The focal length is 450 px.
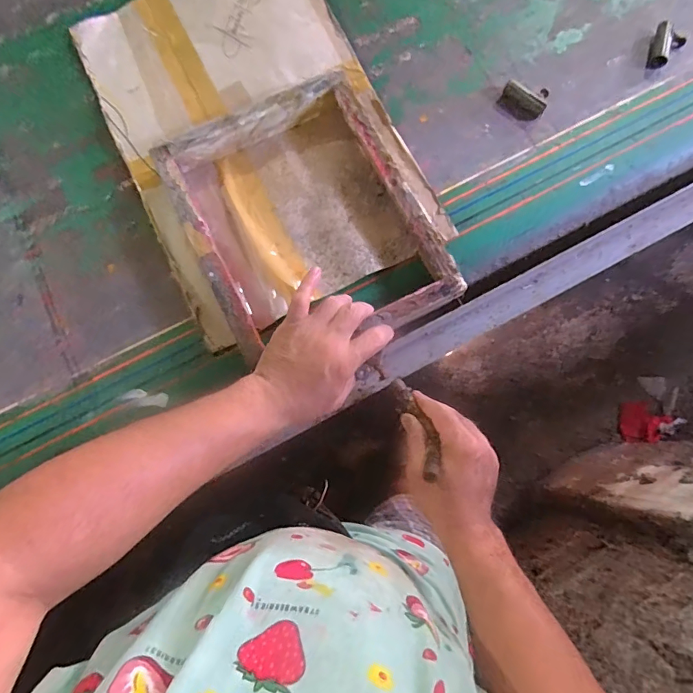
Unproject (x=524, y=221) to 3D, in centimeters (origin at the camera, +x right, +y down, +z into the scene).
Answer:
(23.4, -16.5, 58.7)

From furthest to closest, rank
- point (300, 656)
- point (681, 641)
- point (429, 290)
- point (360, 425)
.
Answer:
1. point (360, 425)
2. point (681, 641)
3. point (429, 290)
4. point (300, 656)

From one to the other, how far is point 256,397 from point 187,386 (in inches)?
6.30

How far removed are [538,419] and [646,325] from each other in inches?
19.39

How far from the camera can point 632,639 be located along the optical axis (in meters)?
0.638

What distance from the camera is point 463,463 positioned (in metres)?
0.434

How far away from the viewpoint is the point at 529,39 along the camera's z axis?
650 mm

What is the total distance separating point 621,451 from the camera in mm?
1197

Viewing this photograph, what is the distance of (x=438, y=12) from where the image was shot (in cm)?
65.9

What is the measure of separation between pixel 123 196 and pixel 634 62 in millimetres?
742

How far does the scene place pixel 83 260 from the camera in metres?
0.580

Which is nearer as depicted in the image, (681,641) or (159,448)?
(159,448)

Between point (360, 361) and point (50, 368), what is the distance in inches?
15.40

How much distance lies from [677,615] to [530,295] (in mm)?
509

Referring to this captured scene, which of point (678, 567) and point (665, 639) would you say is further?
point (678, 567)

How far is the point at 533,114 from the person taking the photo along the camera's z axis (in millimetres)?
615

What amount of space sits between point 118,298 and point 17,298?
0.135 meters

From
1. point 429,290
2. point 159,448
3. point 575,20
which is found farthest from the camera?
point 575,20

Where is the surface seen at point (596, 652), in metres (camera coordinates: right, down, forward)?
(0.361, 0.442, 0.647)

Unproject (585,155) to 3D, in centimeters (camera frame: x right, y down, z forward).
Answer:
(32.3, -25.8, 60.5)

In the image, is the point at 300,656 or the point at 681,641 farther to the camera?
the point at 681,641

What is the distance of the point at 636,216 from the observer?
22.84 inches

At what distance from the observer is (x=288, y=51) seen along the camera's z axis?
2.082ft
